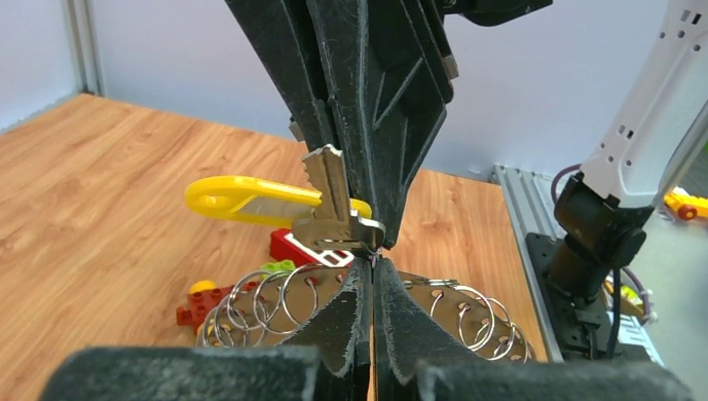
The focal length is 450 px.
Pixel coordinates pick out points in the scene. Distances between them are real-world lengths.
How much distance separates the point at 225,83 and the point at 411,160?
686 mm

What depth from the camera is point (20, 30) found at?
25.14 inches

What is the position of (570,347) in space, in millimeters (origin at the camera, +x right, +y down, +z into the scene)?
(229, 155, 452)

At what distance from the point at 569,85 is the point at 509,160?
159 mm

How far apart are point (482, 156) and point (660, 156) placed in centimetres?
39.2

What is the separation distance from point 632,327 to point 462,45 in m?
0.47

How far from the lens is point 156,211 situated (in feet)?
1.75

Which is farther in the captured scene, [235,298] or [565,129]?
[565,129]

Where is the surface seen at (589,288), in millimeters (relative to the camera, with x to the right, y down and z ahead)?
(275, 103, 501)

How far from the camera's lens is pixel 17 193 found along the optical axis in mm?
517

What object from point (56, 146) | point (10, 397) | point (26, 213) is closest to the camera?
point (10, 397)

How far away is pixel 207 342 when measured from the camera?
1.232 feet

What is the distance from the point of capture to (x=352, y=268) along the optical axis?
5.09 inches

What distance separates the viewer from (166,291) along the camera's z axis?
0.43m

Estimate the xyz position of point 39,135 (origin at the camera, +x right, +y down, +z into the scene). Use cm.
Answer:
(-42.7, -8.8, 62.4)

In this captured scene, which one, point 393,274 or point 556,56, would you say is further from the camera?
point 556,56

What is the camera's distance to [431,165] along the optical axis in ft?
2.66

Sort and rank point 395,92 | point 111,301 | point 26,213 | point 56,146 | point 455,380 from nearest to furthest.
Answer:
point 455,380
point 395,92
point 111,301
point 26,213
point 56,146

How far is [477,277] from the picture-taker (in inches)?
20.78

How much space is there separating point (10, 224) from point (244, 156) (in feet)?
0.95

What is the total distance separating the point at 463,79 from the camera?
722 mm

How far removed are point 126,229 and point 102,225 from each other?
0.088 ft

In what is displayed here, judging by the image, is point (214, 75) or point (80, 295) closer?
point (80, 295)
